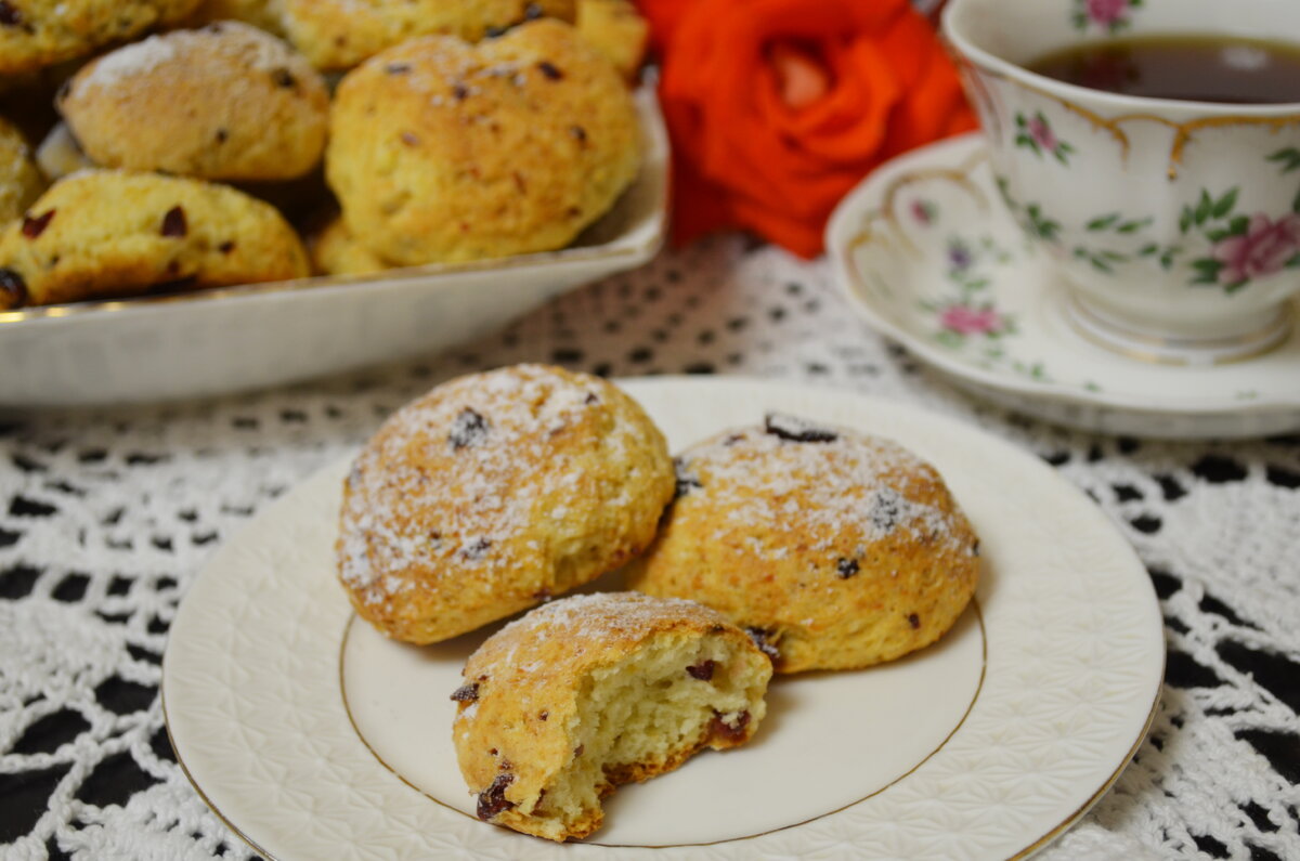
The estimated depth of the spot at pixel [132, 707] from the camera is 34 centimeters.
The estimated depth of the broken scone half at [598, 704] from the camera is 30 centimeters.
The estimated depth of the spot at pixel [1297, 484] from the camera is 39 centimeters.
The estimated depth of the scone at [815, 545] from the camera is 32 centimeters.
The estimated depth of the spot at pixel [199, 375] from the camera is 41 centimeters.
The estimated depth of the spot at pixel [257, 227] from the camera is 39 centimeters.
